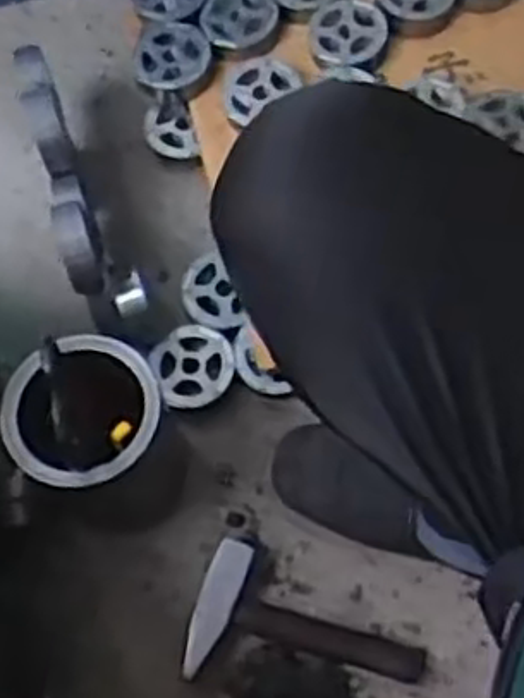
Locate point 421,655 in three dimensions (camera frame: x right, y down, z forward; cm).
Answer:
(13.6, 25.8, 93.1)

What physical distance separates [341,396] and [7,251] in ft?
2.04

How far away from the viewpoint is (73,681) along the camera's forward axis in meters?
0.92

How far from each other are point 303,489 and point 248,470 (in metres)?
0.08

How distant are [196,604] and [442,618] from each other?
0.688ft

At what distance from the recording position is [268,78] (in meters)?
1.07

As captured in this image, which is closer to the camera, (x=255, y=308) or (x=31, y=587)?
(x=255, y=308)

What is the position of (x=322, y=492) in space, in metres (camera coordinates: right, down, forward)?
(0.051, 0.120, 0.928)

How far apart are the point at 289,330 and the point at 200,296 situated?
18.08 inches

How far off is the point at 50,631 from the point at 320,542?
237 mm

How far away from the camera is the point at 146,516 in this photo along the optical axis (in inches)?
39.00

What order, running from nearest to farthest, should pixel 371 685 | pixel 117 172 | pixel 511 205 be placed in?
1. pixel 511 205
2. pixel 371 685
3. pixel 117 172

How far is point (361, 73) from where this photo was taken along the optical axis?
3.543 feet

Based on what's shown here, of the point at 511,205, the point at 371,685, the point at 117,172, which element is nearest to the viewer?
the point at 511,205

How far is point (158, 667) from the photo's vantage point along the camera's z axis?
0.94 metres

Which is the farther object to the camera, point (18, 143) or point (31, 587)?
point (18, 143)

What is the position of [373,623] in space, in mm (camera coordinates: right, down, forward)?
(96, 233, 944)

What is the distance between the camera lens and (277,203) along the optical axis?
1.821 ft

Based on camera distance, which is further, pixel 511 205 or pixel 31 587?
pixel 31 587

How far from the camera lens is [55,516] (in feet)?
3.20

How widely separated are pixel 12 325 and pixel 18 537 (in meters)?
0.21

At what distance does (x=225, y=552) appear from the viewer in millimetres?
939

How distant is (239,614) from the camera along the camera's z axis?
3.116 ft
